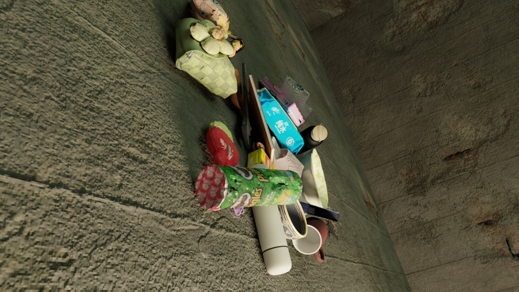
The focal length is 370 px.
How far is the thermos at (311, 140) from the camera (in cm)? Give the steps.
Edge pixels: (295, 153), (327, 135)
Physical size across the line of sight ≈ 10.9 cm
Size in pixels = √((327 - 295)² + (153 - 135)²) = 37 px
Depth = focal length · physical size / size in pixels = 370 · 10.9 / 37 = 109.0 cm
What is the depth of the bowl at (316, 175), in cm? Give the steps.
Edge pixels: (313, 148), (318, 206)
Physical size across the line of sight ≈ 17.8 cm
Size in pixels = √((318 - 313)² + (206 - 148)²) = 58 px
Depth = focal length · physical size / size in pixels = 370 · 17.8 / 58 = 113.6 cm
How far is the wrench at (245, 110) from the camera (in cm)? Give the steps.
Edge pixels: (244, 63), (246, 149)
Physical size across the line of sight ≈ 21.7 cm
Size in pixels = √((246 - 244)² + (149 - 63)²) = 86 px
Depth = focal length · physical size / size in pixels = 370 · 21.7 / 86 = 93.4 cm
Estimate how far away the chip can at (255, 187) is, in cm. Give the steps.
Edge pixels: (194, 185), (301, 193)
Physical size across the line of sight ≈ 19.3 cm
Size in pixels = √((301 - 194)² + (193 - 185)²) = 107 px
Depth = focal length · physical size / size in pixels = 370 · 19.3 / 107 = 66.7 cm
